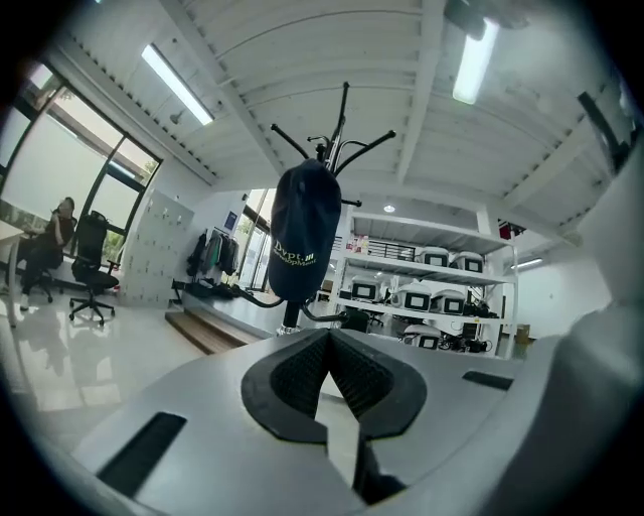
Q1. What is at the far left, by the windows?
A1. It is a person sitting on a chair near a desk.

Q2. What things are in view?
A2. Coat rack, dark cap, gripper, shelves, white machines, office chairs, hanging clothes, a person, windows, ceiling lights.

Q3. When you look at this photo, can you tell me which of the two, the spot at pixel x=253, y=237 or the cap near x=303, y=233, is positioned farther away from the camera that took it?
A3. spot at pixel x=253, y=237

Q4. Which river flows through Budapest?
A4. The Danube flows through Budapest.

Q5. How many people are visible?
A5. One.

